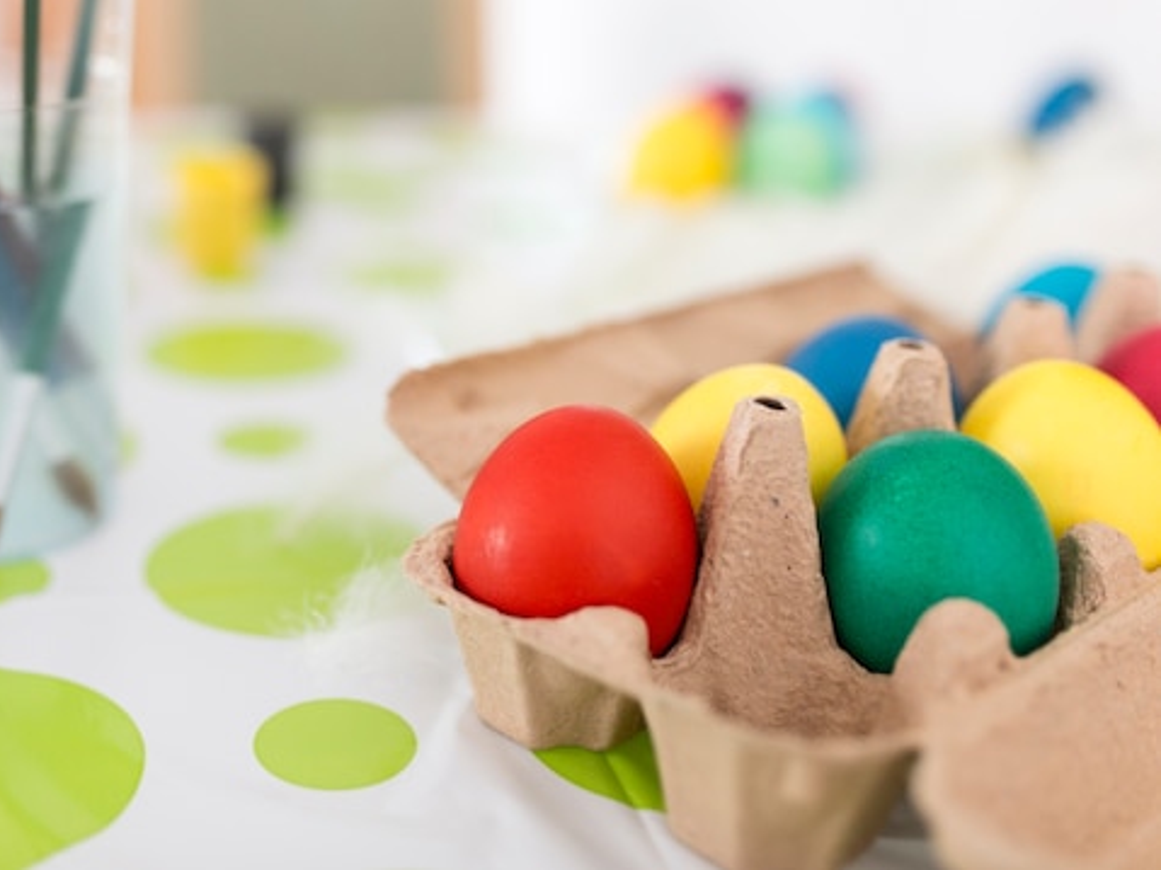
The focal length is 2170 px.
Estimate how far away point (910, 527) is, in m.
0.41
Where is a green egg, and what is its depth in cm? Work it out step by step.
Location: (934, 544)
Edge pixels: (820, 539), (1055, 548)
Apparent size = √((1055 − 820)² + (548 − 539)²) = 235 px
True size ≈ 4.4 cm
Depth = focal length × true size / apparent size = 2170 × 4.4 / 235 = 40.6 cm
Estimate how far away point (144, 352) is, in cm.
62.1
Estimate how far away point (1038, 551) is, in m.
0.41
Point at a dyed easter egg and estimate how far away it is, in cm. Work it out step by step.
Location: (580, 524)
Edge pixels: (466, 495), (696, 553)
Apparent size = √((696 − 466)² + (553 − 495)²) = 237 px
True size ≈ 4.4 cm
Depth = focal length × true size / apparent size = 2170 × 4.4 / 237 = 40.3 cm
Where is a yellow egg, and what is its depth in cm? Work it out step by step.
Location: (716, 410)
Edge pixels: (650, 427), (837, 422)
Apparent size = √((837 − 650)² + (427 − 422)²) = 187 px
True size ≈ 3.9 cm
Depth = focal length × true size / apparent size = 2170 × 3.9 / 187 = 45.3 cm
